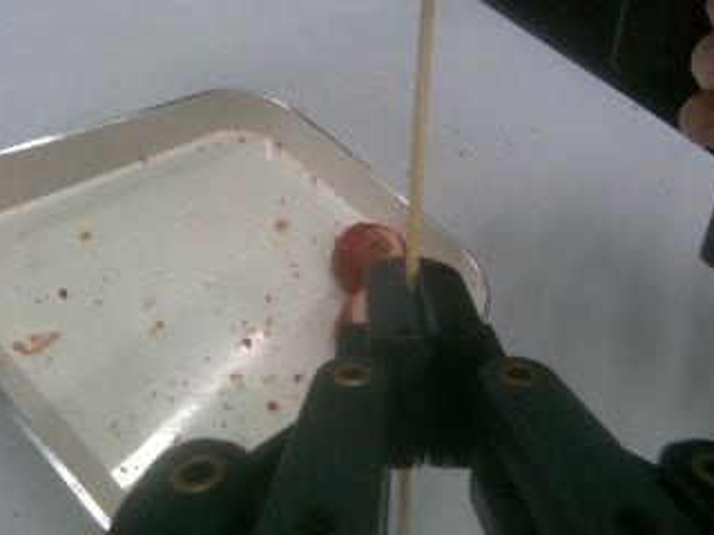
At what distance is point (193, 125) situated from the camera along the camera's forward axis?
0.206 meters

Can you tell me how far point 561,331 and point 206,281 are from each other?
152 millimetres

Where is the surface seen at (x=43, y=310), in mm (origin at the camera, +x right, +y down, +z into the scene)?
(-94, 13, 145)

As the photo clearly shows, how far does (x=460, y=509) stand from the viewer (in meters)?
0.151

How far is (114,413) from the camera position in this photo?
5.28 inches

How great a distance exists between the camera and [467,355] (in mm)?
78

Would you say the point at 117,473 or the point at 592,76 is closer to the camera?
the point at 117,473

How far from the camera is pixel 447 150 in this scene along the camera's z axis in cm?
27.6

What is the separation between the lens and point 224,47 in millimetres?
266

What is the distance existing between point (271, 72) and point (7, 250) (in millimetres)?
165

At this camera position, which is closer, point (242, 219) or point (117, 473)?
point (117, 473)

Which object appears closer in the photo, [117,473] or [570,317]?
[117,473]

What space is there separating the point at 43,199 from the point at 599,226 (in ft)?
0.890

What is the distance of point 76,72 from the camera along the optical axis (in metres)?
0.217

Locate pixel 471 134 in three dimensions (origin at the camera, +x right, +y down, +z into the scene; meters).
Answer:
(0.070, -0.081, 0.294)

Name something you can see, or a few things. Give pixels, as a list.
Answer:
- thin wooden skewer (422, 123)

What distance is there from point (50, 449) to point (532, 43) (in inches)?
17.96

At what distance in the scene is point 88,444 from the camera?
0.127m
